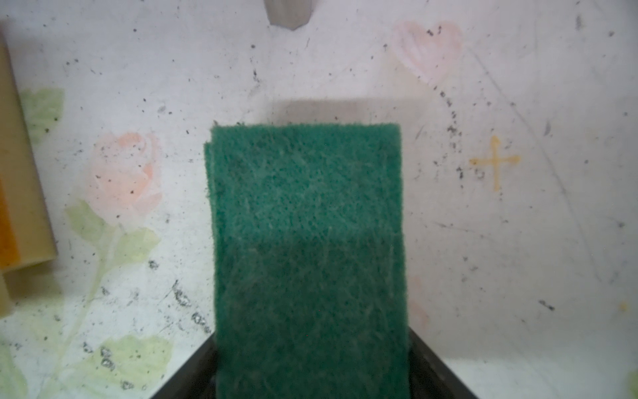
**Question:** Between the spot at x=459, y=119 and the dark green sponge at x=306, y=221, how far is it in mm? Digits only.
**Answer:** 102

**Question:** Is the spot at x=459, y=119 less than 240 millimeters out from the lens? Yes or no?
**Answer:** yes

**Question:** What's the z-distance of the dark green sponge at x=306, y=221 from the camera in mm? Digits only.
**Answer:** 77

**Question:** what's the real distance the spot at x=130, y=271 to the spot at x=507, y=197
(in mm) Digits only.
**Answer:** 206

